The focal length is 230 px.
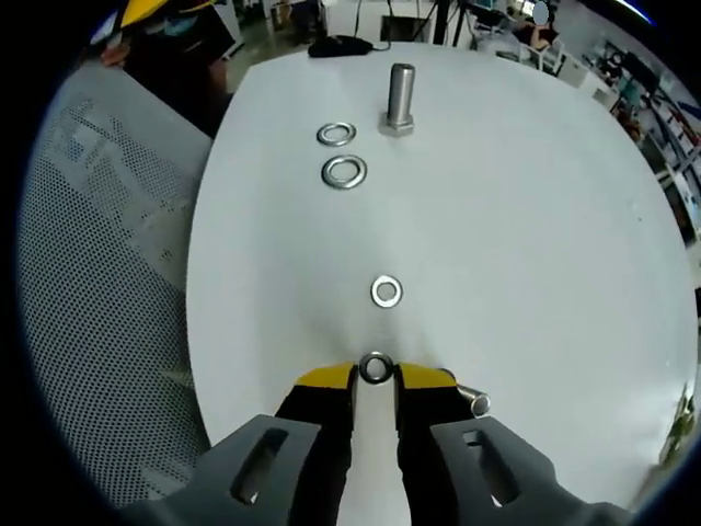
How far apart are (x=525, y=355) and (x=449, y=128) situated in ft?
0.692

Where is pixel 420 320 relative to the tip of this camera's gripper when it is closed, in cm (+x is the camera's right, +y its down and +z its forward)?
(2.1, -2.1, 0.4)

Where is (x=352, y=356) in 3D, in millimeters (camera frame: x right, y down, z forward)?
(-8, 54, 125)

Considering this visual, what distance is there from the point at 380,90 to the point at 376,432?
0.324 metres

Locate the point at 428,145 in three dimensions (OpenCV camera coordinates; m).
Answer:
(0.056, -0.104, 0.183)

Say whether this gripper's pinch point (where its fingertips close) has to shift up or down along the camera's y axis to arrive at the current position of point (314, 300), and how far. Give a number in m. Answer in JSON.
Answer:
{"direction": "up", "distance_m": 0.032}

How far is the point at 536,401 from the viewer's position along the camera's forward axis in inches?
4.21

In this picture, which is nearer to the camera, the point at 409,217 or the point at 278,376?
the point at 278,376

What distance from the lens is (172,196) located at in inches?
6.29

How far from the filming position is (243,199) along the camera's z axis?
166 mm

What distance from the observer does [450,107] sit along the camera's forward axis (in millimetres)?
209

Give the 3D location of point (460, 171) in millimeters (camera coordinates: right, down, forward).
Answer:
(79, -76, 172)

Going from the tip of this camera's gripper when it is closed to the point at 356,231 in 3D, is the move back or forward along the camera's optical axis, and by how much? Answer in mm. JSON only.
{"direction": "forward", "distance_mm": 25}

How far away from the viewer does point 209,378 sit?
0.383 feet

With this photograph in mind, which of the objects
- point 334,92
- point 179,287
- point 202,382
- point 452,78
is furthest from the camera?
point 452,78

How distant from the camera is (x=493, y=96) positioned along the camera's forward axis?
0.230m

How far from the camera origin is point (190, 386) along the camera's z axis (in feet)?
0.435

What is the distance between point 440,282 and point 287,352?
0.339 ft

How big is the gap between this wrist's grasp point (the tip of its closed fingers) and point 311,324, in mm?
47

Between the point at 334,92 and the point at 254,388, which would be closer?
the point at 254,388

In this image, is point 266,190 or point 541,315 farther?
point 266,190

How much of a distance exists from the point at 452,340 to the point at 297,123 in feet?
0.777

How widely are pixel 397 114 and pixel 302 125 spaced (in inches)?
3.75

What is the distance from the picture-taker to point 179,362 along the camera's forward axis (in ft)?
0.433

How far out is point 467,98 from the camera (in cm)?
22.1

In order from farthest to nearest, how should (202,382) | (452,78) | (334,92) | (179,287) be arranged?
1. (452,78)
2. (334,92)
3. (179,287)
4. (202,382)

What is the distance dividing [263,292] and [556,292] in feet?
0.707
